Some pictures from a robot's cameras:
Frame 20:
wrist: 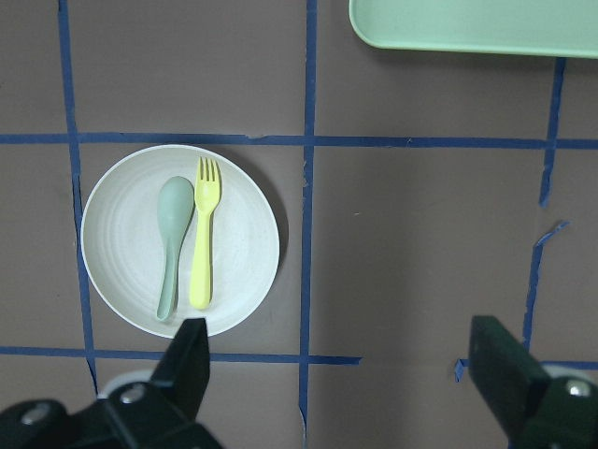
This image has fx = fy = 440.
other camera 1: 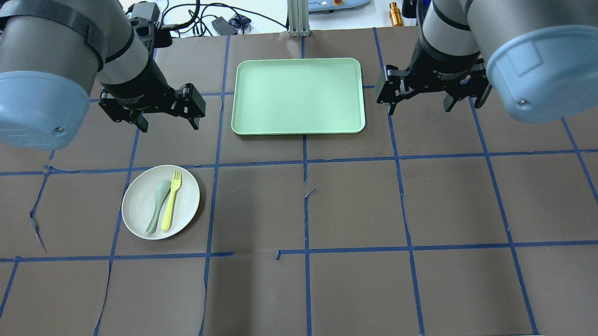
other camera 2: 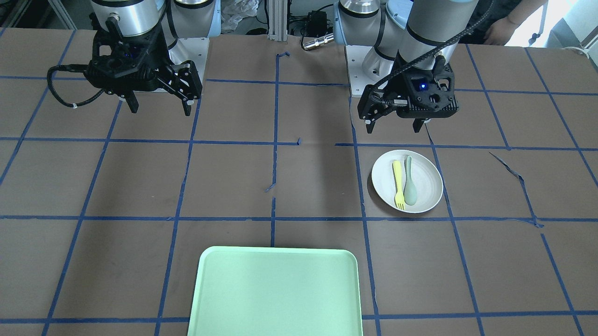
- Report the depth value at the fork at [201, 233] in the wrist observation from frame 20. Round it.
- 44 cm
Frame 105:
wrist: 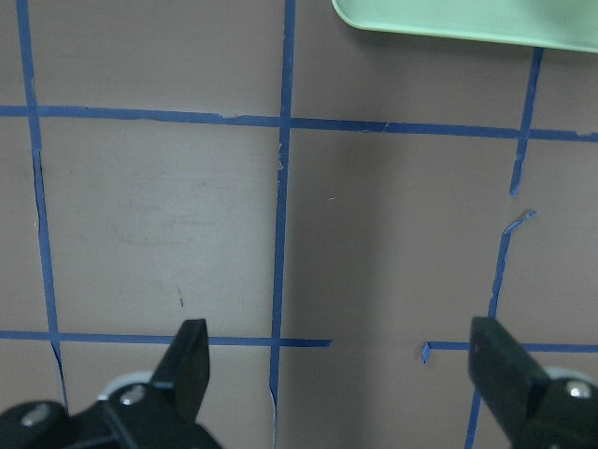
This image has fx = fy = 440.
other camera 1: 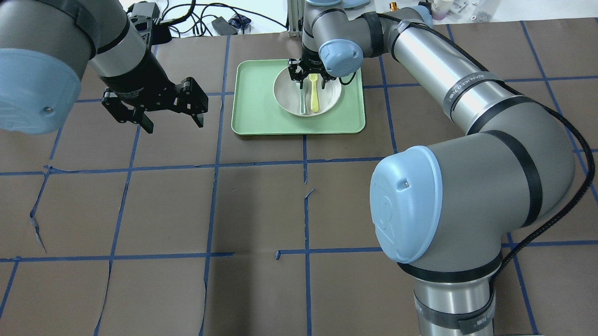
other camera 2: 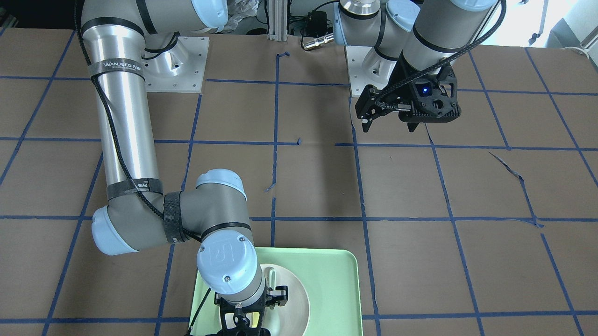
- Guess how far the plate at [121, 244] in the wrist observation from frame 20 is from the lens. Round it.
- 45 cm
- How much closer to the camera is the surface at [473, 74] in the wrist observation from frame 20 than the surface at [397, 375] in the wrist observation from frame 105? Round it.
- 8 cm
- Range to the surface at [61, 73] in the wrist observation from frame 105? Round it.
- 40 cm
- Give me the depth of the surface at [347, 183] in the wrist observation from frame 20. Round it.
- 44 cm
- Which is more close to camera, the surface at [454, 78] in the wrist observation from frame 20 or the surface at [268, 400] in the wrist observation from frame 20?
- the surface at [454, 78] in the wrist observation from frame 20
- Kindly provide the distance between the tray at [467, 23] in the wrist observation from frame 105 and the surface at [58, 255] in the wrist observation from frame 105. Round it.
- 46 cm
